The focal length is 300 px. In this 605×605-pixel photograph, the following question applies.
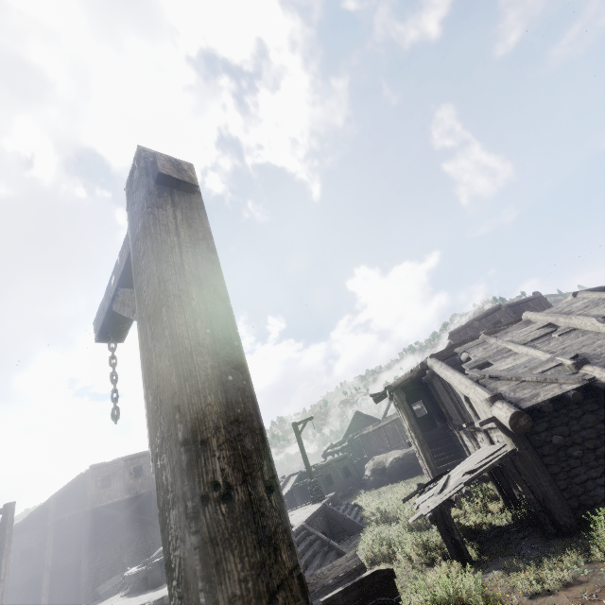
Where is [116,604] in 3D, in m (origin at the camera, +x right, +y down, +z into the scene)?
(-7.05, 11.47, 11.48)

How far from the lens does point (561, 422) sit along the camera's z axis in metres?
8.14

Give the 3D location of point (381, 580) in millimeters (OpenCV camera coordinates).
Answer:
(1523, 5371, 5836)

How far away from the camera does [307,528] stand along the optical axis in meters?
11.8

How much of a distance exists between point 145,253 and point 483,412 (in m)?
11.6

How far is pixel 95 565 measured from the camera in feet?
75.5

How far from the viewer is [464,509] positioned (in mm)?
10859

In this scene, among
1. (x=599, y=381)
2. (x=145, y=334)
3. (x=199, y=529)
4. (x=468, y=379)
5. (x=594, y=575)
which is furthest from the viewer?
(x=468, y=379)

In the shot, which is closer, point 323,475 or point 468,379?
point 468,379

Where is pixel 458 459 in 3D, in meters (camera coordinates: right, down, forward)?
(7.65, 7.69, 14.79)

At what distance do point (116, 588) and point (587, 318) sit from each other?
924 inches

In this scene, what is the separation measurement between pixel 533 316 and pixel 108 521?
3339cm

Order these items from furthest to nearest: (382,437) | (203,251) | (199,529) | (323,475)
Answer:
1. (382,437)
2. (323,475)
3. (203,251)
4. (199,529)

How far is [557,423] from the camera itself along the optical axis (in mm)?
8164

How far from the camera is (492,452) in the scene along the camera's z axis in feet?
29.4

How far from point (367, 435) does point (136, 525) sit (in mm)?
26896

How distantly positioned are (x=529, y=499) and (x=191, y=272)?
10232mm

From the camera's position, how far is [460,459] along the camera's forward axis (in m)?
14.7

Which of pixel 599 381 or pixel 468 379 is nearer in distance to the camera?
pixel 599 381

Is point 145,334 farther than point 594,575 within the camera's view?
No

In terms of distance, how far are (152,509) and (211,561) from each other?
33032 millimetres

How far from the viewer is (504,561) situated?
264 inches

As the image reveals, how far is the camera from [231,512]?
2.66ft
